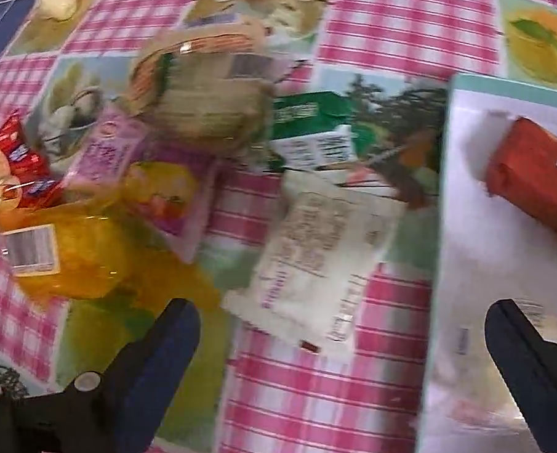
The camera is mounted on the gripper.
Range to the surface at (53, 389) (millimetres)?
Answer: Looking through the camera, the surface at (53, 389) is about 198 millimeters away.
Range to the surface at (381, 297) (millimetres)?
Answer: Looking through the camera, the surface at (381, 297) is about 181 millimeters away.
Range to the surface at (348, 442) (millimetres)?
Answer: Looking through the camera, the surface at (348, 442) is about 164 millimeters away.
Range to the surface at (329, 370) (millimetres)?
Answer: Looking through the camera, the surface at (329, 370) is about 176 millimeters away.
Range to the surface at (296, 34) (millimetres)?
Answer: Looking through the camera, the surface at (296, 34) is about 238 millimeters away.
